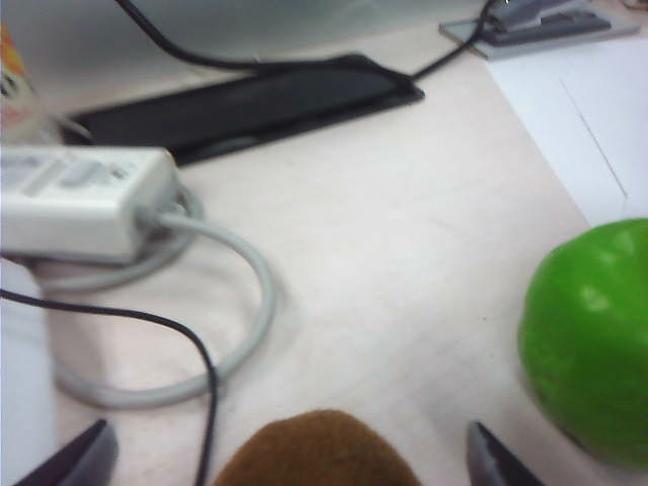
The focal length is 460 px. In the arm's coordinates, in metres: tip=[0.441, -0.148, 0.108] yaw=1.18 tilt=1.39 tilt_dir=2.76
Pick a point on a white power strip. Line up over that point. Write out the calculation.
White power strip: at (86, 197)
Going straight down, the gripper lands at: (301, 480)
Offset right in the image: about -0.103 m
Offset up in the image: about 0.121 m
Image right, in the arm's axes = (cos(yaw), sin(yaw)) = (cos(1.18), sin(1.18)) = (0.381, 0.925)
Image up, in the arm's axes = (-sin(yaw), cos(yaw)) = (-0.925, 0.381)
Move = offset right * image right + offset up * image up = -0.103 * (0.381, 0.925) + 0.121 * (-0.925, 0.381) = (-0.151, -0.049) m
Goal = tip + move = (0.441, -0.148) + (-0.151, -0.049) = (0.290, -0.197) m
Length of the move = sqrt((-0.151)^2 + (-0.049)^2) = 0.159 m
Lined up before moving (within 0.02 m)? 0.159 >= 0.02, so no
